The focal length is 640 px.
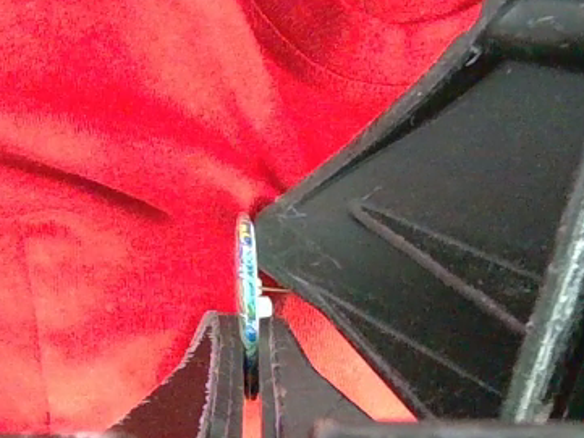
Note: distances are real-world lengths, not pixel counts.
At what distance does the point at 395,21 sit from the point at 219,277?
0.096 meters

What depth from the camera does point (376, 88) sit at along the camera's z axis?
0.673 ft

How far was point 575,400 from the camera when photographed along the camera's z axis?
82 millimetres

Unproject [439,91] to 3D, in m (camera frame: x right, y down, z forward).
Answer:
(0.023, -0.020, 0.101)

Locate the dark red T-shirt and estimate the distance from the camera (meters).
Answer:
(54, 105), 0.173 meters

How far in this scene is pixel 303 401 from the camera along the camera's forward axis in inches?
3.63

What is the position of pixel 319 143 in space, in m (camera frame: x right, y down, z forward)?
(0.008, -0.023, 0.200)

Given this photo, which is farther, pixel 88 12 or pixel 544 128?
pixel 88 12

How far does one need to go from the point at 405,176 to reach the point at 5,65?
0.119 m

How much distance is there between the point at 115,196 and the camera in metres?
0.181

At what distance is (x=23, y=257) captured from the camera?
177mm

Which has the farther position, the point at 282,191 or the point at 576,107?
the point at 282,191

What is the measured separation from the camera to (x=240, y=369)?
0.109 meters

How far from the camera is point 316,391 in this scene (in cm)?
9.6

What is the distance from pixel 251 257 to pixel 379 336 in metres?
0.035

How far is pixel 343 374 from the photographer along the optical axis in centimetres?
20.0

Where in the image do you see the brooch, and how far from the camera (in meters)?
(248, 280), 0.133 meters

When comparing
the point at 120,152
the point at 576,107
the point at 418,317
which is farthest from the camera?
the point at 120,152
